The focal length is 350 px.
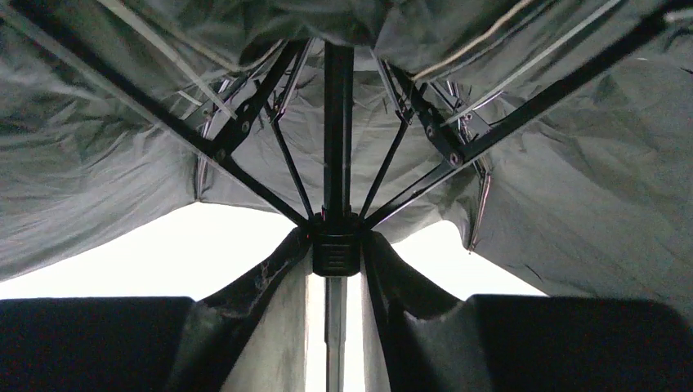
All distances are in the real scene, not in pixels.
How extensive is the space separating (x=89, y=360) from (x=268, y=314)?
3.9 centimetres

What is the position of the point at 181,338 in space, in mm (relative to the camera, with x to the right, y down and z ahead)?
(-18, 16, 39)

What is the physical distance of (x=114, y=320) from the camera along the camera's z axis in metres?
0.033

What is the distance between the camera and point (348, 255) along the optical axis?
0.428 ft

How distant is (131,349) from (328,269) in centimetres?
10.0

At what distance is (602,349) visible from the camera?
3.1 cm

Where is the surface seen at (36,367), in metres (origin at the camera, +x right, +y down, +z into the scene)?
(-0.026, 0.015, 0.030)

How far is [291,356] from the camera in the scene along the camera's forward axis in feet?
0.313

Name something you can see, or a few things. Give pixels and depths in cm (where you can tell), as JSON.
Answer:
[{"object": "ribs", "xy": [246, 122]}, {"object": "black runner", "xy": [335, 249], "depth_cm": 13.0}]

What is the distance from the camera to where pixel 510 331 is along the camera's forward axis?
0.106 feet

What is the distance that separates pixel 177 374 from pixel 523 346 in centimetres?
3.6

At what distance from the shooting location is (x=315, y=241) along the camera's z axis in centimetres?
13.1

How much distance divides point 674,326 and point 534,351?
0.55 inches

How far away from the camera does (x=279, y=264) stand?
10.3 centimetres

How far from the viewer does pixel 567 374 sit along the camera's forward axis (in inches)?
1.17
